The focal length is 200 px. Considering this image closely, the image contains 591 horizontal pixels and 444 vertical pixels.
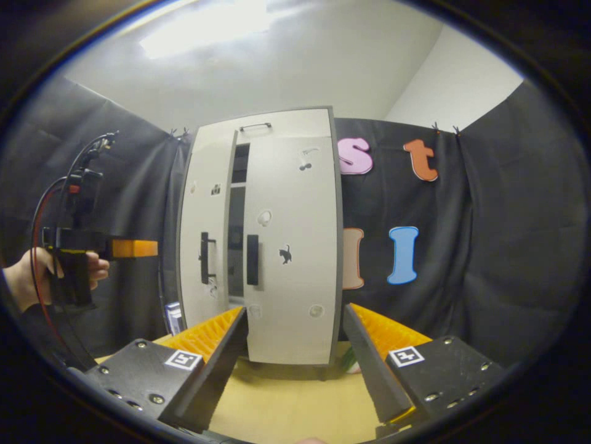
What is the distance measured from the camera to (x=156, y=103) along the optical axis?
1.468 m

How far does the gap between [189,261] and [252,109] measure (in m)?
2.229

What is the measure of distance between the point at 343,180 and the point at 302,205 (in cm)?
46.7

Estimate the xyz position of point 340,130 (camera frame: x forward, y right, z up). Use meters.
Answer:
(0.972, 0.249, 0.579)

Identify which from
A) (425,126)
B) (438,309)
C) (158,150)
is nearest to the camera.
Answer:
(438,309)

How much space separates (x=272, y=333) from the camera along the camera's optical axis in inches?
19.75

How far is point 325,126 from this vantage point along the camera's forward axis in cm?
59.0

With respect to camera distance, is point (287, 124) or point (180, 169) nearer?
point (287, 124)

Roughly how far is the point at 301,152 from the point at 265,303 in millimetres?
524

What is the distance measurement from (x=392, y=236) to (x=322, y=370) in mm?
739

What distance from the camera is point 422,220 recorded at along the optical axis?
85.0 cm

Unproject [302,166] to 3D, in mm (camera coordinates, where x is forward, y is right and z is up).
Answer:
(566, 21, 186)

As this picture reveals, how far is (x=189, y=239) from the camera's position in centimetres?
54.5

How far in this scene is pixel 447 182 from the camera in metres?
0.835

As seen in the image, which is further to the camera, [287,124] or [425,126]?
[425,126]

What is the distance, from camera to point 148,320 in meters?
0.760

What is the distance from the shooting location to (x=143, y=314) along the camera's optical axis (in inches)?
29.31

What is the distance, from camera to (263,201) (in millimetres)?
560

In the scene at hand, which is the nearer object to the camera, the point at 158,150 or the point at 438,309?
the point at 438,309

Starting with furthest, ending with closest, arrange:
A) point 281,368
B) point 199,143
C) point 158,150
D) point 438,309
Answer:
point 158,150, point 438,309, point 199,143, point 281,368

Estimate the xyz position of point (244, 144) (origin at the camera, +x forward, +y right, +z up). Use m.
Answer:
(0.622, -0.175, 0.306)

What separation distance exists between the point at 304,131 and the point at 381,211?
0.557 m

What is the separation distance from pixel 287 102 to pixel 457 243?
2.260 meters
